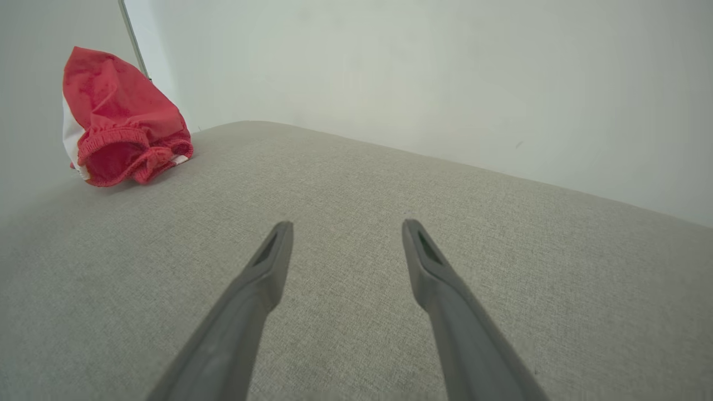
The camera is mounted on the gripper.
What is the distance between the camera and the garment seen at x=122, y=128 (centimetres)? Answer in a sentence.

The camera is separated from the garment seen at x=122, y=128 by 30.1 centimetres.

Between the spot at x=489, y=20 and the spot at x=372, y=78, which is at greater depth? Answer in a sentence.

Between the spot at x=489, y=20 and the spot at x=372, y=78, the more distant from the lens is the spot at x=372, y=78.

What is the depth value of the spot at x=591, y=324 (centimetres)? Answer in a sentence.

In camera coordinates, the spot at x=591, y=324 has a depth of 17.1 centimetres.

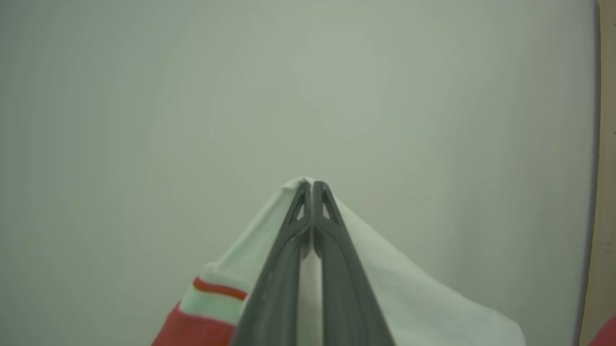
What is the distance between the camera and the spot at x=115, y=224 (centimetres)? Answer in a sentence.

The camera is separated from the spot at x=115, y=224 by 33.8 centimetres.

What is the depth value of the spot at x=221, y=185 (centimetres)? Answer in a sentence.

In camera coordinates, the spot at x=221, y=185 has a depth of 39.1 centimetres.

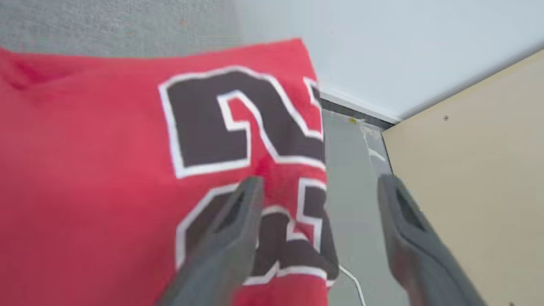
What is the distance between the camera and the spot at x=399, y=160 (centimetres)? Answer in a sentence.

The camera is separated from the spot at x=399, y=160 by 101.1 centimetres.

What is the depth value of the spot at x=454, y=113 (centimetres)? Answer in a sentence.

In camera coordinates, the spot at x=454, y=113 has a depth of 86.5 centimetres.

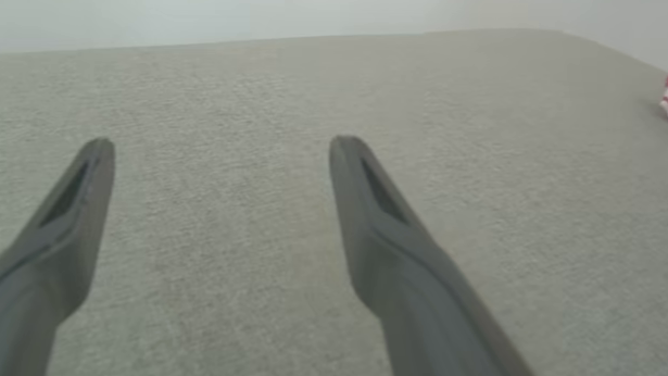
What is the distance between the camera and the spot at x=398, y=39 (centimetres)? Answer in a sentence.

The camera is separated from the spot at x=398, y=39 by 45.9 centimetres.

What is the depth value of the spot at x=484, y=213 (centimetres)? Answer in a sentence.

In camera coordinates, the spot at x=484, y=213 has a depth of 25.7 centimetres.

